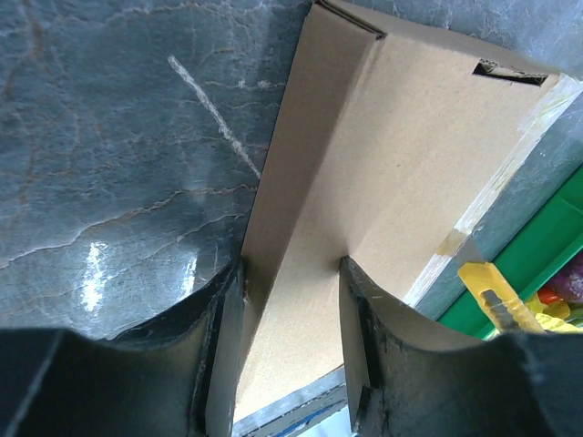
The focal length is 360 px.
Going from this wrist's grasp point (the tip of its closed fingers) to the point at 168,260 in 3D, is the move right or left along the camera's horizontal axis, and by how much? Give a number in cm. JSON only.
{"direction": "left", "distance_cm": 4.5}

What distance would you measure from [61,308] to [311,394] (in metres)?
0.343

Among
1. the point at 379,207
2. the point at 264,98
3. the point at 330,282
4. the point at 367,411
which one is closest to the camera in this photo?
the point at 367,411

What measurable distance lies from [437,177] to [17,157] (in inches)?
5.23

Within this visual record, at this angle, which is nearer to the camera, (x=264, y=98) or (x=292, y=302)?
(x=264, y=98)

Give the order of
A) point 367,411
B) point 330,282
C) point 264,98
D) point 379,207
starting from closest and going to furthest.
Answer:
point 367,411 < point 264,98 < point 379,207 < point 330,282

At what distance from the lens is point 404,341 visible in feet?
0.218

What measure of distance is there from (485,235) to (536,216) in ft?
0.410

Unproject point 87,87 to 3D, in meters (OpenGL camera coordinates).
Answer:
(-0.047, 0.029, -0.079)

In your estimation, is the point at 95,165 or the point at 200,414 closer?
the point at 200,414

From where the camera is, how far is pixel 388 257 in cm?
16.6

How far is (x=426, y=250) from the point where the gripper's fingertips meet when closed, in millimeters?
80

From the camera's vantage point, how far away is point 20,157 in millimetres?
80

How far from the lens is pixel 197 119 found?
0.326 ft

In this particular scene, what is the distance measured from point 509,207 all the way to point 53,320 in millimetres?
380

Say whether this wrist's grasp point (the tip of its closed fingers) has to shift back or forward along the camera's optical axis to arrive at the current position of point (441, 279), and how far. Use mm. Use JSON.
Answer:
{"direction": "forward", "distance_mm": 240}

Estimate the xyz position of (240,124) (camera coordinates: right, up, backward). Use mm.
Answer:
(-17, 29, -108)

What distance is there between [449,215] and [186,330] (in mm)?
138

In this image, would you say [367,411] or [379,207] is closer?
[367,411]

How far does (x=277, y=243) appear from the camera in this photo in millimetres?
122

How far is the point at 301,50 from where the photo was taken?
0.099 m

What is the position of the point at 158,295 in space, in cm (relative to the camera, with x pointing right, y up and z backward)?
(-5.4, -3.0, -13.9)

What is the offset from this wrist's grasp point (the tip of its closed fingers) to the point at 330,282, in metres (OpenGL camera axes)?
(0.016, -0.007, -0.002)

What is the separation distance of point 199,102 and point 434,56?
0.211 ft

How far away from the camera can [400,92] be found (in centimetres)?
9.6

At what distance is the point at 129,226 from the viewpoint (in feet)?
0.361

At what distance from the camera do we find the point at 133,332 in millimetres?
74
